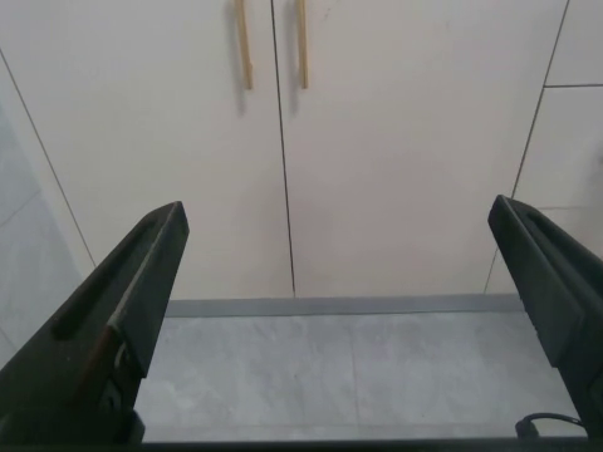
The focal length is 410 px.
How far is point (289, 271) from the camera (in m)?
0.869
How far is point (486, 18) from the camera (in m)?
0.581
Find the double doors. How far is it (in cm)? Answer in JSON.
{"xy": [274, 127], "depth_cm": 67.2}
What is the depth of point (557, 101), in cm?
65.8
